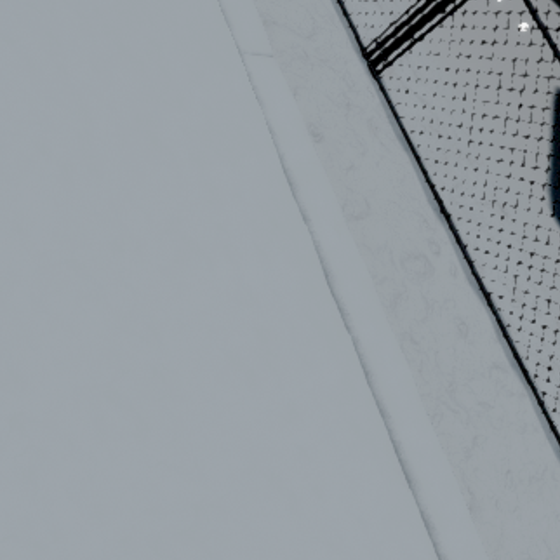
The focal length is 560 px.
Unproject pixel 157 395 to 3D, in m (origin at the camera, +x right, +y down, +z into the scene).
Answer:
(-0.58, 0.52, 2.72)

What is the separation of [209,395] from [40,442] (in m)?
0.80

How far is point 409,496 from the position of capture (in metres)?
3.42

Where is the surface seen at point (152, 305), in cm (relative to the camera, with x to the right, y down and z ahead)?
(-64, 11, 283)

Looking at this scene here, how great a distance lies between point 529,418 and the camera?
4.55 m

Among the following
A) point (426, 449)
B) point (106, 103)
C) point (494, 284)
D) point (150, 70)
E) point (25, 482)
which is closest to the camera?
point (25, 482)

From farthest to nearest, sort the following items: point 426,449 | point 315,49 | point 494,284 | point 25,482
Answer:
point 494,284 > point 315,49 > point 426,449 > point 25,482

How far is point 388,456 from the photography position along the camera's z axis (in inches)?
135

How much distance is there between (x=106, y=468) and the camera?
98.5 inches

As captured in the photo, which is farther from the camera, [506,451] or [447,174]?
[447,174]

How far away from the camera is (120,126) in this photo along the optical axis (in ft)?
9.93

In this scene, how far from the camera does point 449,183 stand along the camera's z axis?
16.3 ft

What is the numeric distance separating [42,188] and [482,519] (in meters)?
3.42

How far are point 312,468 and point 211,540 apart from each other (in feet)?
2.14

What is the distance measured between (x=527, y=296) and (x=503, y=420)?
129 cm

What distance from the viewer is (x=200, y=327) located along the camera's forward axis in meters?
2.95

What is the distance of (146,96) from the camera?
126 inches

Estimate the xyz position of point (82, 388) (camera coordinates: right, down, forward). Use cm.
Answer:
(-87, 46, 253)

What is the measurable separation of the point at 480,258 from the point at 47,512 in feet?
12.6

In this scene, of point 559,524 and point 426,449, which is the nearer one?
point 426,449

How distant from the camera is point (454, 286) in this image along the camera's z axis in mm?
4547

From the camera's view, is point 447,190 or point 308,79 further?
point 447,190

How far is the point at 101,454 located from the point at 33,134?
1562 millimetres
